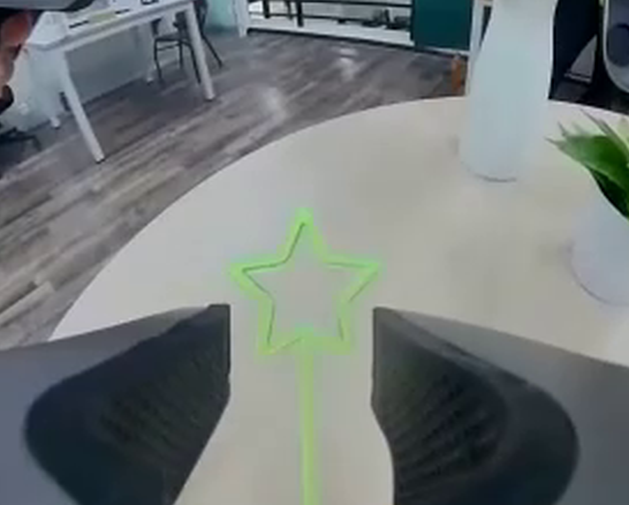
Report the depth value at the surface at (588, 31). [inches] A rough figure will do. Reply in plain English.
Along the camera's viewing axis, the surface at (588, 31) is 41 inches out.
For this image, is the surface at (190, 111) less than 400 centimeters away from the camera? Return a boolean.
True
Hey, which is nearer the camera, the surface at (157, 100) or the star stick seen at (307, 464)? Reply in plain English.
Of the surface at (157, 100) and the star stick seen at (307, 464), the shallower in depth is the star stick seen at (307, 464).
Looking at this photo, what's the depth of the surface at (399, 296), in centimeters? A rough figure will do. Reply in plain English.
The surface at (399, 296) sits 30 centimeters from the camera.
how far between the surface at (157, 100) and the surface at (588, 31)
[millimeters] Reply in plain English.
The real-world distance between the surface at (157, 100) and the surface at (588, 31) is approximately 2791 millimeters.
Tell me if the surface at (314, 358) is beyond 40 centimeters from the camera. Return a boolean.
False
